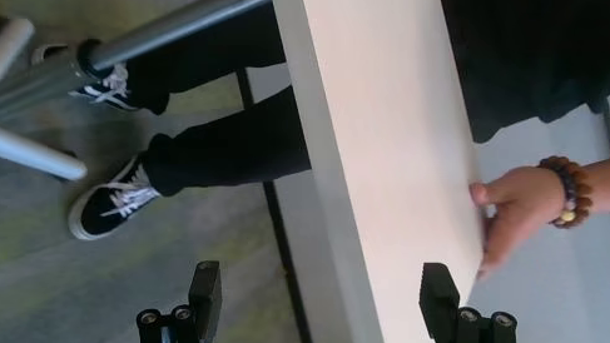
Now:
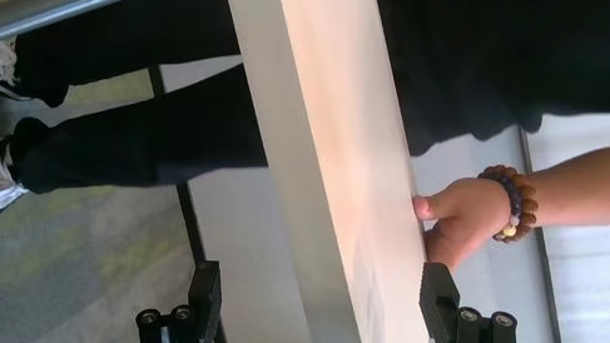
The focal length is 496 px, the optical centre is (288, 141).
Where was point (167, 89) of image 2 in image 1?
[254, 100]
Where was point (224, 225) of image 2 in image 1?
[309, 226]
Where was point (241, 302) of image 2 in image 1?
[325, 299]
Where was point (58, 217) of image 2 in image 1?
[161, 213]
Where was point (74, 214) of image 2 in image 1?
[174, 211]
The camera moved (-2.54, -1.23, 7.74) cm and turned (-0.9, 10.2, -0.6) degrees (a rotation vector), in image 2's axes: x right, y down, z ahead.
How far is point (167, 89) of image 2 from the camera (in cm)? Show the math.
Match in image 1: (254, 100)
Lens distortion: small
Without the rotation = (254, 100) rotated by (0.9, -10.2, 0.6) degrees = (164, 90)
Disparity in x = 164 - 167 = -3 px, too small to triangulate
Depth by eye ≈ 152.3 cm
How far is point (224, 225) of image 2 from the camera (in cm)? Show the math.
Match in image 1: (309, 226)
Lens distortion: small
Without the rotation = (309, 226) rotated by (0.9, -10.2, 0.6) degrees = (219, 218)
Disparity in y = 218 - 225 = -7 px, too small to triangulate
Depth by eye ≈ 153.5 cm
